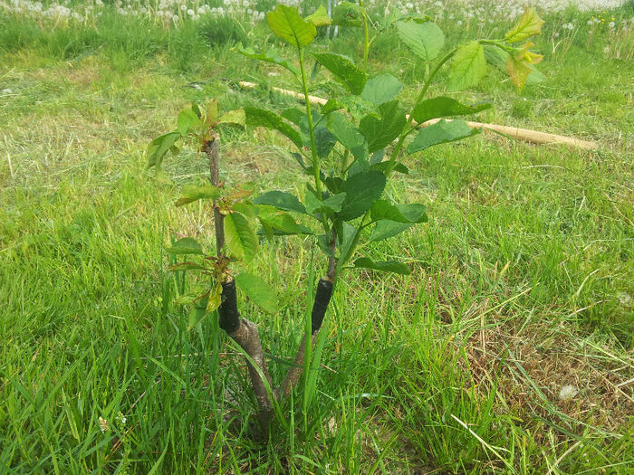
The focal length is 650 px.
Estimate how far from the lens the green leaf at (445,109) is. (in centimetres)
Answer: 63.1 centimetres.
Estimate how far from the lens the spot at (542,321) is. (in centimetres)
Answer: 114.2 centimetres.
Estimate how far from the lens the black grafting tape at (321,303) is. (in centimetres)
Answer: 76.8 centimetres.
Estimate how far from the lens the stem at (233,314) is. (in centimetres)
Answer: 71.0 centimetres.
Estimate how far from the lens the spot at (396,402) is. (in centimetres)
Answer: 94.9 centimetres.
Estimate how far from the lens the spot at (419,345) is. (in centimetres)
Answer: 95.3 centimetres.
